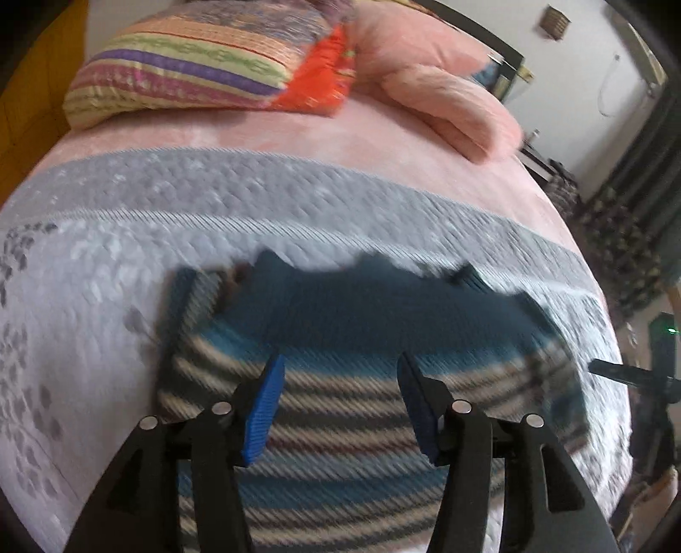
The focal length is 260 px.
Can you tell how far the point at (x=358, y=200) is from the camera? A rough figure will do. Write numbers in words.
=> thirteen inches
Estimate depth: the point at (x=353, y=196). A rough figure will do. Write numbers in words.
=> thirteen inches
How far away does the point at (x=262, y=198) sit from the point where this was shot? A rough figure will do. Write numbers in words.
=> eleven inches
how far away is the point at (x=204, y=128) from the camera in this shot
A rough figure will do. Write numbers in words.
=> fourteen inches
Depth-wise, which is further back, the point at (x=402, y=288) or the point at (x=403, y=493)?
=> the point at (x=402, y=288)
